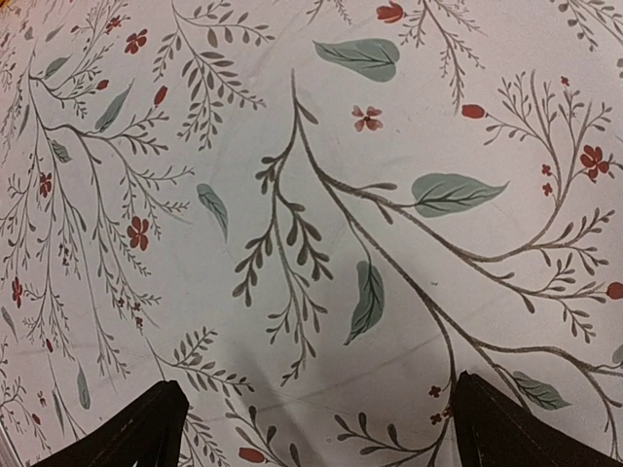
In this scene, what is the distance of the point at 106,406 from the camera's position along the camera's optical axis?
0.127 metres

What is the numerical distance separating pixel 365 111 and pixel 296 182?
0.114ft

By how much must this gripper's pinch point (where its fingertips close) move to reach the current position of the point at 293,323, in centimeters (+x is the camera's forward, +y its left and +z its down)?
(1.6, 0.8, -2.1)

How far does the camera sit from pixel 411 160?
0.344 feet

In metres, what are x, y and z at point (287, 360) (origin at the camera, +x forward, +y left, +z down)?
(0.109, 0.009, 0.045)

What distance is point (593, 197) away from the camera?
0.088 meters

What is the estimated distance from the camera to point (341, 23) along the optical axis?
0.114 m

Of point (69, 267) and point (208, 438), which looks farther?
point (69, 267)

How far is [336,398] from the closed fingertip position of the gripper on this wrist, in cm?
1.4

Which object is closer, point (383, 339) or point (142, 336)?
point (383, 339)

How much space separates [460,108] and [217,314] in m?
0.114

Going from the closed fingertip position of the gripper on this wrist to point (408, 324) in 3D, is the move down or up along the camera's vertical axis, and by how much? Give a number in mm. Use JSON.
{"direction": "up", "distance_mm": 22}

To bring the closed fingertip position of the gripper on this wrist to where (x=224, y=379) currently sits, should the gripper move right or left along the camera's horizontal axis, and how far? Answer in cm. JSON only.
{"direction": "left", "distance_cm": 3.5}

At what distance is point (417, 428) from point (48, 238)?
199 millimetres

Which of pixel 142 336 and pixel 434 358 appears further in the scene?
pixel 142 336

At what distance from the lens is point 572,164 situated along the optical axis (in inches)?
3.58

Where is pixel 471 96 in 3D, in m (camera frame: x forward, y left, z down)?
(0.101, -0.056, -0.047)

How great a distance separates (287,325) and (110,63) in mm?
165

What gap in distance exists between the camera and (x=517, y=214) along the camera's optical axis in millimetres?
95

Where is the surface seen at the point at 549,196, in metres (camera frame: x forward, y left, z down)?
(0.093, -0.080, -0.012)

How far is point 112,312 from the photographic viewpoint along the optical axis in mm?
128

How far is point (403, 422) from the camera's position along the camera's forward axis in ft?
0.322

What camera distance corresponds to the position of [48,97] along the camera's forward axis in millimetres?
157

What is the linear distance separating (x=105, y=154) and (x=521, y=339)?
0.190m
